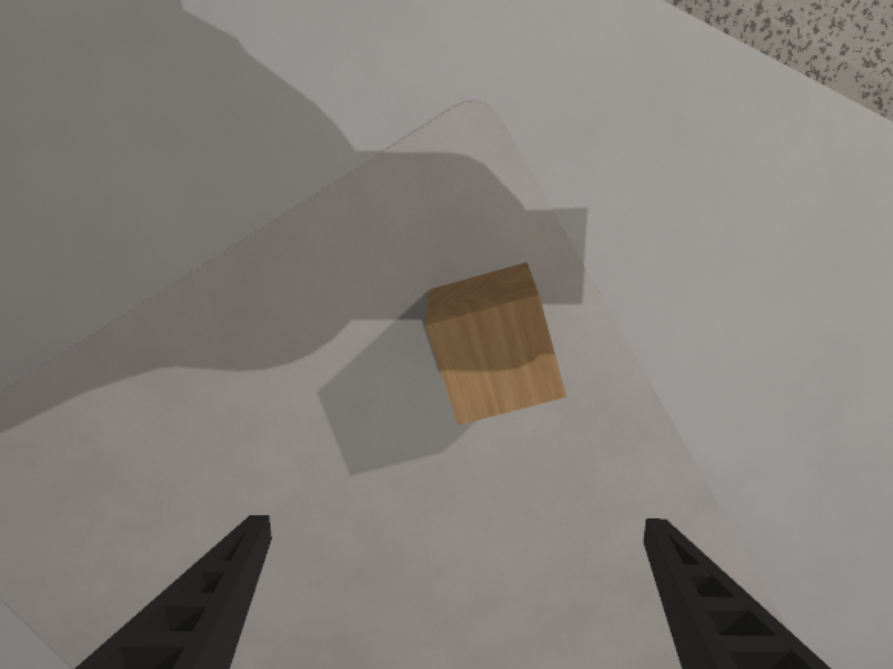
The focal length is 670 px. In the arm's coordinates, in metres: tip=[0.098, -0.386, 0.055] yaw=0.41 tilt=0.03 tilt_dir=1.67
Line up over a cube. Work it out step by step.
Cube: at (492, 343)
Where the gripper would land: (456, 363)
Offset right in the image ≈ 0.012 m
Offset up in the image ≈ 0.008 m
Image right, in the arm's axes = (cos(yaw), sin(yaw)) = (cos(0.41), sin(0.41)) = (0.917, 0.399)
Image up, in the arm's axes = (-sin(yaw), cos(yaw)) = (-0.399, 0.917)
Move = offset right · image right + offset up · image up = 0.012 · (0.917, 0.399) + 0.008 · (-0.399, 0.917) = (0.008, 0.012) m
New position = tip + move = (0.098, -0.386) + (0.008, 0.012) = (0.106, -0.374) m
Distance to move = √(0.008² + 0.012²) = 0.014 m
Lined up already (within 0.02 m)? 0.014 < 0.02, so yes
